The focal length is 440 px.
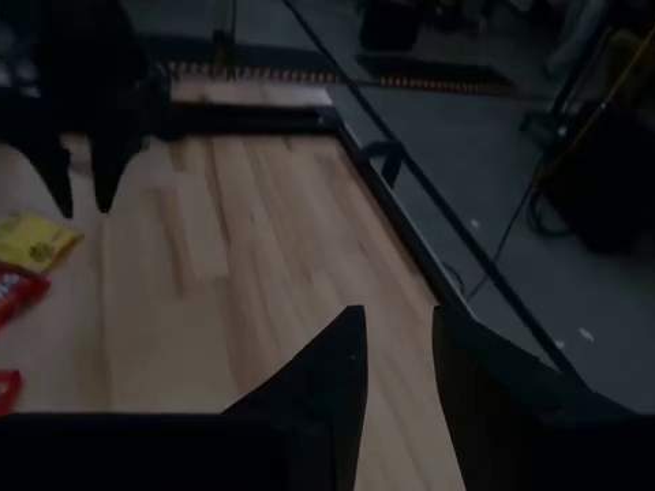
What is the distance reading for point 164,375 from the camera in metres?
0.436

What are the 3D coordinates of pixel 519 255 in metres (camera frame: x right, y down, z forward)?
(0.931, 0.049, 2.086)

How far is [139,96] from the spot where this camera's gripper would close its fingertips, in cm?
34.8

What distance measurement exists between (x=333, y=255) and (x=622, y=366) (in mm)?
1680

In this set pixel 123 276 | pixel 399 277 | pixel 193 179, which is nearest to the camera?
pixel 123 276

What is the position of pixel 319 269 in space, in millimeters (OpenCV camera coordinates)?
(-8, 31, 579)

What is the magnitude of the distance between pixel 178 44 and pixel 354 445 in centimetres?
330.0

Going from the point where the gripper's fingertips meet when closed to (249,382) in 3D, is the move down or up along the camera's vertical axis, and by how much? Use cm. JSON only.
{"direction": "down", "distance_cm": 11.7}

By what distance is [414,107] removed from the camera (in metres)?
3.077

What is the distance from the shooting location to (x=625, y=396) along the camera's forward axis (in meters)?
1.592

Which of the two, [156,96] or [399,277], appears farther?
[399,277]

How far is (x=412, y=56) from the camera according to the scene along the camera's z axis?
377.3cm

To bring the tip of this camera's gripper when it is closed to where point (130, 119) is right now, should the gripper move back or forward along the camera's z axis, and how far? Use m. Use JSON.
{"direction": "forward", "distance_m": 0.273}

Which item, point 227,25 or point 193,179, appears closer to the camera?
point 193,179

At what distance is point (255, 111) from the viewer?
807mm

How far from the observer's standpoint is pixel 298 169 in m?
0.729

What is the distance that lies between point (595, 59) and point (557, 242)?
158.1 cm

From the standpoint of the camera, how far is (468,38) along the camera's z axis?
14.779 feet

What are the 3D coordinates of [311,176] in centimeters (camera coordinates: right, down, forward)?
(-2.4, -11.1, 72.4)

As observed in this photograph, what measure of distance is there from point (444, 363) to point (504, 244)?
219.2cm

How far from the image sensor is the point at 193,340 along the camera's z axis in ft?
1.542

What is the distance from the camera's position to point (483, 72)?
3.875 metres

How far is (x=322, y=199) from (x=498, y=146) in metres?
2.572

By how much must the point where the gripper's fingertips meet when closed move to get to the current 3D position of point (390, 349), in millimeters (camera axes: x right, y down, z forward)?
(55, 101, 401)

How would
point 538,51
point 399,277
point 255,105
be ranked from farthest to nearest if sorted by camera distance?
point 538,51, point 255,105, point 399,277

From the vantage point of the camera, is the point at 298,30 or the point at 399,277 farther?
the point at 298,30

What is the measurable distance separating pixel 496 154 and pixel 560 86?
1.931 m
